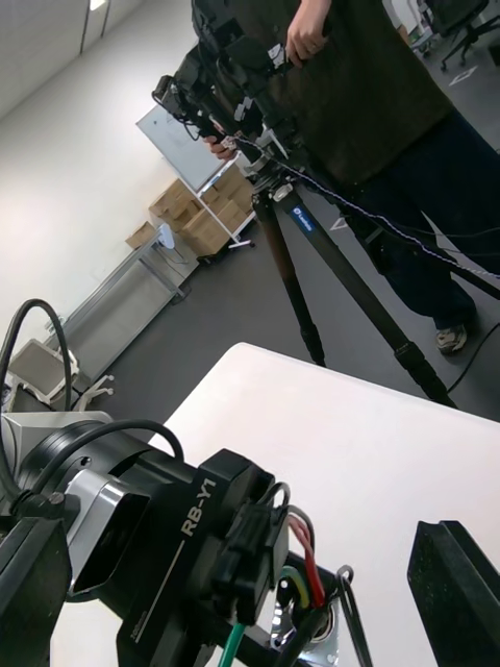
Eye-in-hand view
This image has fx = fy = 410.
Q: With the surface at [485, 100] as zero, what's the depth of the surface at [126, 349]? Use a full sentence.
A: The range offset of the surface at [126, 349] beyond the surface at [485, 100] is 7.8 feet.
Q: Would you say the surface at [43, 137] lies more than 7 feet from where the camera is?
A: Yes.
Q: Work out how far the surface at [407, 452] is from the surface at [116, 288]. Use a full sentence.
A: The straight-line distance between the surface at [407, 452] and the surface at [116, 288] is 16.4 feet.
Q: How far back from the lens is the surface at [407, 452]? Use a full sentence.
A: The surface at [407, 452] appears at a camera distance of 1.8 feet.
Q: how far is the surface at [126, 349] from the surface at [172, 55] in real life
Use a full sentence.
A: distance from the surface at [172, 55] to the surface at [126, 349] is roughly 12.6 feet
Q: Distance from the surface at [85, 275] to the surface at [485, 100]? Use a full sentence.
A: Between the surface at [485, 100] and the surface at [85, 275], the distance is 14.2 feet.
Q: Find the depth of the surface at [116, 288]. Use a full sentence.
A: Looking through the camera, the surface at [116, 288] is about 16.8 feet away.
